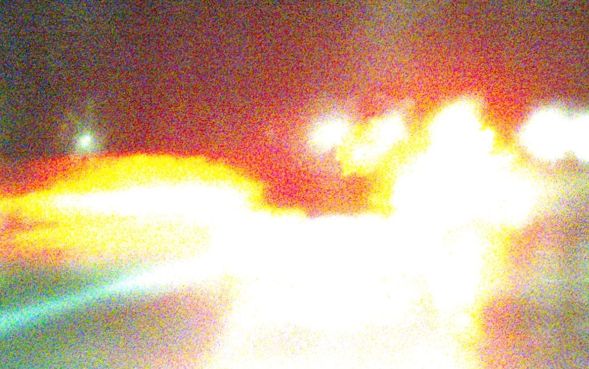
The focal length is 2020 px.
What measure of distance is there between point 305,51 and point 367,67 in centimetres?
79

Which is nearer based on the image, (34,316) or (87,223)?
(34,316)

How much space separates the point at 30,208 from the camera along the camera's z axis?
2502cm

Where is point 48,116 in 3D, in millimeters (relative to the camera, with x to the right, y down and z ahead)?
(-3058, -843, 25056)

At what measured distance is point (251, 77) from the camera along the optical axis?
2500 centimetres

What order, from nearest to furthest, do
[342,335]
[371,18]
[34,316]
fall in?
[342,335], [34,316], [371,18]

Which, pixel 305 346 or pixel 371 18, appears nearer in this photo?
pixel 305 346

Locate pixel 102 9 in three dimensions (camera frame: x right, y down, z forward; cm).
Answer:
(-238, -216, 2504)

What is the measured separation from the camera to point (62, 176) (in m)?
25.1

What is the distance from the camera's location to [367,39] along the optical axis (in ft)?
82.0

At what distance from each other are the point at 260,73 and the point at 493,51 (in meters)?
2.89

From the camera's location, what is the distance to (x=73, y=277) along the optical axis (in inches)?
988

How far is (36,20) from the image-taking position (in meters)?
24.9

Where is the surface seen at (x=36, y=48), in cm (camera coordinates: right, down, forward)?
(-318, -167, 2494)

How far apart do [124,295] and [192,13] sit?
355 cm

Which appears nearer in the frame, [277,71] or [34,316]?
[34,316]

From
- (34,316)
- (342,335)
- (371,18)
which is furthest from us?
(371,18)

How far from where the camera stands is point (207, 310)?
15.3 metres

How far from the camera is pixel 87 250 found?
82.3ft

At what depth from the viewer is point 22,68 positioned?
25.0m

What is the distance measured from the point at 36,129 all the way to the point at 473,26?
555 cm

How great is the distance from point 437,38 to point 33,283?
5817 millimetres

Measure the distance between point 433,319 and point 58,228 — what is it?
35.3ft
